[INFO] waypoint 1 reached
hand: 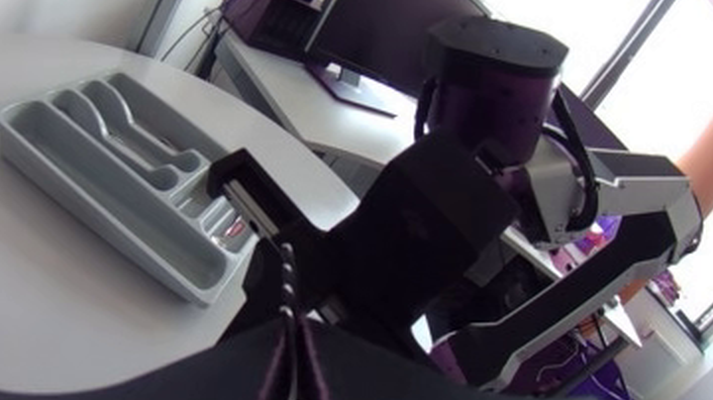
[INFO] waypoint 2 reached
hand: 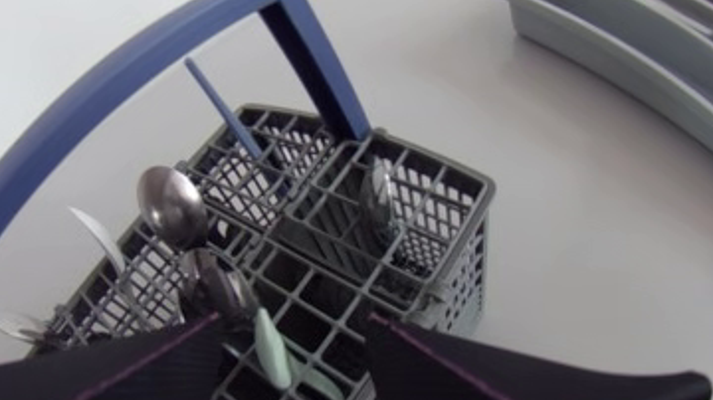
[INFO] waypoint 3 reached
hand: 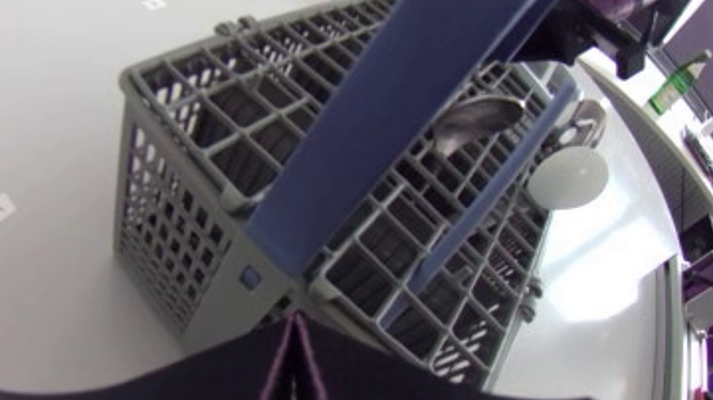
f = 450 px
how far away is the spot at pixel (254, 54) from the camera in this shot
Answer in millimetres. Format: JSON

{"value_mm": 154}

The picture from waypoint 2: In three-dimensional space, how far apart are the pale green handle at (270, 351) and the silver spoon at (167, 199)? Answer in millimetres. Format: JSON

{"value_mm": 74}

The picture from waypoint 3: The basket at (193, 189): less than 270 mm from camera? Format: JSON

{"value": true}

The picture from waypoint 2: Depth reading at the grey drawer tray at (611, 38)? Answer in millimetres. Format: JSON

{"value_mm": 301}

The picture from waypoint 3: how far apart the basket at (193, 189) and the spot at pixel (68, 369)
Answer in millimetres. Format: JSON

{"value_mm": 120}

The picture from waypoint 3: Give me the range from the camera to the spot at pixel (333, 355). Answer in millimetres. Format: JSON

{"value_mm": 76}

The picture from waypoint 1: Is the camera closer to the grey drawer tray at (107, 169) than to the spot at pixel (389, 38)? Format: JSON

{"value": true}

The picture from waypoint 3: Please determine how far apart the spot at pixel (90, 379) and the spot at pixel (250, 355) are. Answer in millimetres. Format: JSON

{"value_mm": 144}

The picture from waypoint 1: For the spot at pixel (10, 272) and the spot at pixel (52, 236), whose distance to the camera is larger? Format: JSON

{"value": "spot at pixel (52, 236)"}

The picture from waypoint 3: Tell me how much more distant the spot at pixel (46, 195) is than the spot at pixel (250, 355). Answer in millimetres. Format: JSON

{"value_mm": 127}

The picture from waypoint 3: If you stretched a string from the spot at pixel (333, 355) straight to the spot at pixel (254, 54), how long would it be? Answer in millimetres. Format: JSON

{"value_mm": 117}

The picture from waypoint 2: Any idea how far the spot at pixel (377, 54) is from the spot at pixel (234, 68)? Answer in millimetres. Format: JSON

{"value_mm": 175}

